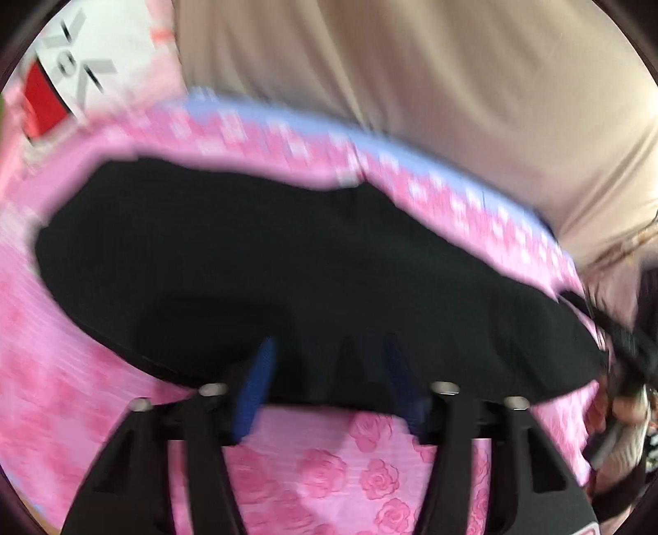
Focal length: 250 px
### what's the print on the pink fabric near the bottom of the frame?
It has a print of roses in a darker pink.

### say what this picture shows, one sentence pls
A piece of black cloth is spread on a pink patterned sheet, with black gripper jaws in front of it and beige fabric behind.

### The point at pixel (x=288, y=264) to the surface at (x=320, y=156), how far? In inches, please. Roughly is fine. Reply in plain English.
It comes to 9in.

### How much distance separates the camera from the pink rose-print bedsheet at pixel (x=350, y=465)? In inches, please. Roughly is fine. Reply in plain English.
Looks like 6in.

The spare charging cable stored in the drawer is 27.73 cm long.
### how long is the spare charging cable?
27.73 cm

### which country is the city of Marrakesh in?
Morocco

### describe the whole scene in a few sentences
A wide-angle view looks over a pink floral sheet with a black cloth lying across the middle. Two black gripper jaws with blue parts reach in from the bottom, and a hand holding a black device shows at the right edge. Beige fabric hangs across the back, and a white and pink item with a cartoon face sits at the top left.

